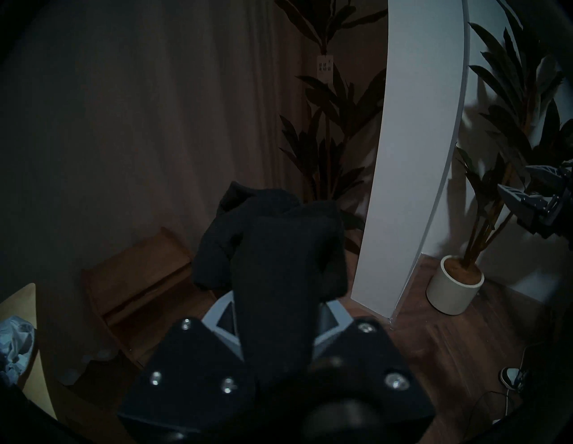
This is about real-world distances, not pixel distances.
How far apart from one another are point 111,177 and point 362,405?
3.265 feet

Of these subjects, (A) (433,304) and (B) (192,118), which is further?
(A) (433,304)

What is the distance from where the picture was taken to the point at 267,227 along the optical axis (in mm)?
94

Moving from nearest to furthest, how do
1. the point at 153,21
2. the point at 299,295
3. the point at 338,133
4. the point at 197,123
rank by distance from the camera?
the point at 299,295
the point at 153,21
the point at 197,123
the point at 338,133

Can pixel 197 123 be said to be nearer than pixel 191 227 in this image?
Yes

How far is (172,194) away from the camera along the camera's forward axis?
957mm

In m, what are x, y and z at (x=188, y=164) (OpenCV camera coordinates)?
(-0.403, -0.239, 0.901)

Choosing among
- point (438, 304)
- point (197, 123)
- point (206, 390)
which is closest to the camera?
point (206, 390)

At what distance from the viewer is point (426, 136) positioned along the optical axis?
0.574 meters

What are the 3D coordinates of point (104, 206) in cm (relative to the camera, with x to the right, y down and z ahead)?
(-69.6, -5.7, 76.5)

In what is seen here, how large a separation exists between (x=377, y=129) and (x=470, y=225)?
0.752 meters

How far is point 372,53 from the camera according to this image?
1033mm

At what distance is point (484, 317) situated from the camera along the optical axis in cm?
89.2

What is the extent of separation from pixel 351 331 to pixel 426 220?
0.754 m

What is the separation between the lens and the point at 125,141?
0.741m

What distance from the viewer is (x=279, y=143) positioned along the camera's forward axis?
1260 millimetres

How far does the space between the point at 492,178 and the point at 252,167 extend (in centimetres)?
107.1

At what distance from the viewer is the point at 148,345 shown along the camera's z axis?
2.543ft

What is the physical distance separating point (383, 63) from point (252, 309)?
1398 millimetres

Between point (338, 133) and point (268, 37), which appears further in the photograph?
point (338, 133)

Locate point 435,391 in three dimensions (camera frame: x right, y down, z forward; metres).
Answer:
(0.583, 0.654, 0.672)

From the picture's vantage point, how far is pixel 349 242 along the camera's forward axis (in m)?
1.453

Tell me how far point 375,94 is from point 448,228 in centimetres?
86.3
